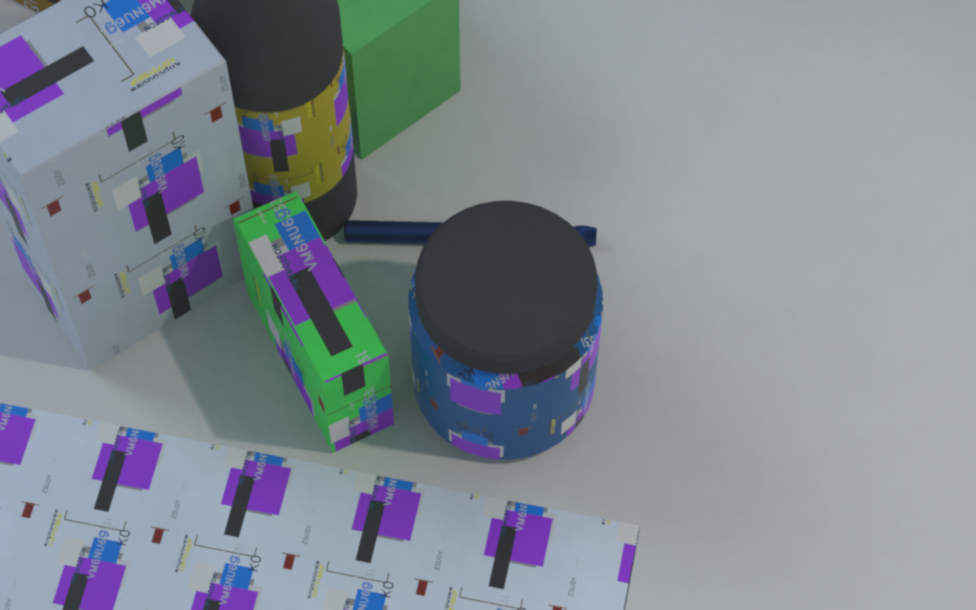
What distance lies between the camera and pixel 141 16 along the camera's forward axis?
836 millimetres

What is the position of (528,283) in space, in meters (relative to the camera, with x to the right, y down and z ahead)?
(0.016, -0.009, 0.861)

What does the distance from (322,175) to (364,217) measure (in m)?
0.06

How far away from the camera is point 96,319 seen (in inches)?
36.15

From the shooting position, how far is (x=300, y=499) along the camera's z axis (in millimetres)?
922

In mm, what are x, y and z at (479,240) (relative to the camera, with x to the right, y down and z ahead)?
(-4, -26, 870)

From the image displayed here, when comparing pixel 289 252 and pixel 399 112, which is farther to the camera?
pixel 399 112

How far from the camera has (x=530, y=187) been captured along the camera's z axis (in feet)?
3.26

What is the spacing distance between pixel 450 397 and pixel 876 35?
29.8cm

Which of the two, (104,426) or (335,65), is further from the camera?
(104,426)

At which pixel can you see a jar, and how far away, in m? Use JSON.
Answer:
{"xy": [505, 329], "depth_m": 0.852}

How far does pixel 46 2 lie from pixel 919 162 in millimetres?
413

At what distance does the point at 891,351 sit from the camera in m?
0.95

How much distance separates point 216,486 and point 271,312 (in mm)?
78

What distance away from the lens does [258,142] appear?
89.7 centimetres

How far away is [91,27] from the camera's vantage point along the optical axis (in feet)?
2.74

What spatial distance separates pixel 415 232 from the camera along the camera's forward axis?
3.186 ft

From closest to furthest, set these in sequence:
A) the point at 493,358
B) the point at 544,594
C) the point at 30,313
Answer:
the point at 493,358, the point at 544,594, the point at 30,313
